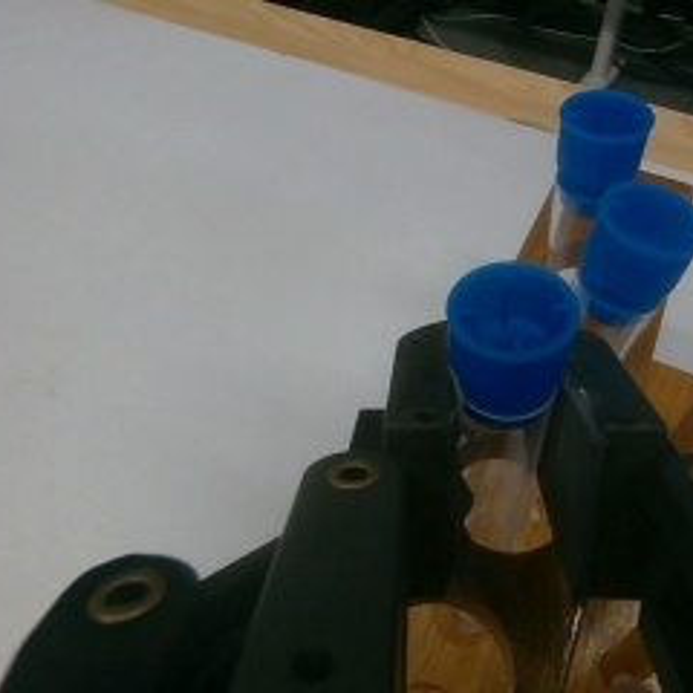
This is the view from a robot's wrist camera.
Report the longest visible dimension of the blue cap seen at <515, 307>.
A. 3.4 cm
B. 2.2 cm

B

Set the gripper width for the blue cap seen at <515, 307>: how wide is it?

1.5 cm

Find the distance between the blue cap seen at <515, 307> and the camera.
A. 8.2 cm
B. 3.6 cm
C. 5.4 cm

A

